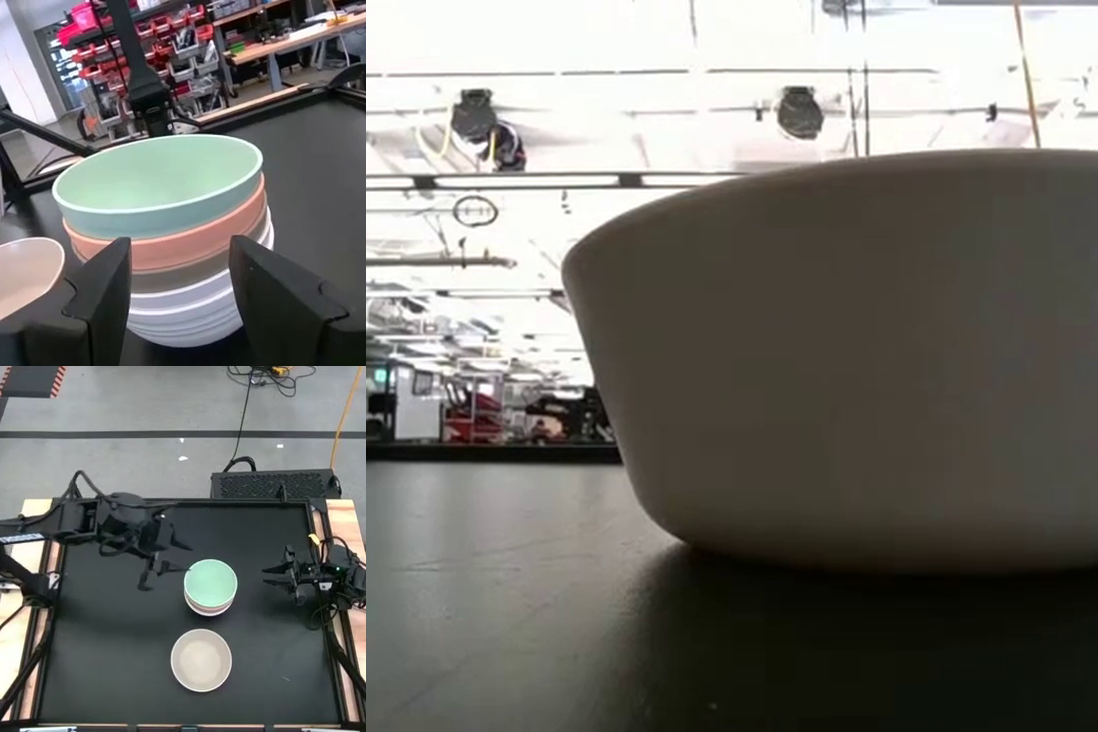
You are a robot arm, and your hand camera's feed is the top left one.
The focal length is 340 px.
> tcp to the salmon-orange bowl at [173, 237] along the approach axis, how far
83 millimeters.
